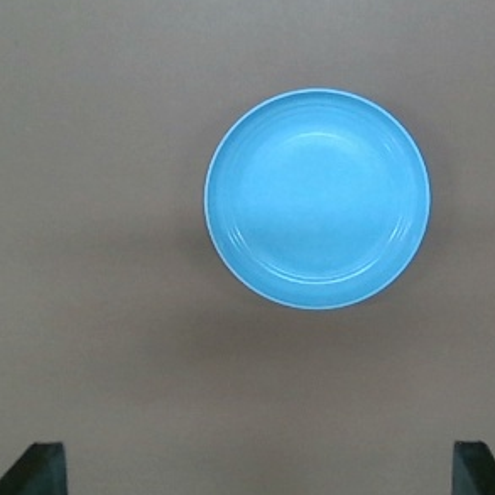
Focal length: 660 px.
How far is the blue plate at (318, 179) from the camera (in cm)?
58.0
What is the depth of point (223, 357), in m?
0.628
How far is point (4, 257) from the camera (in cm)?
60.5
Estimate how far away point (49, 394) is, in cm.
63.3
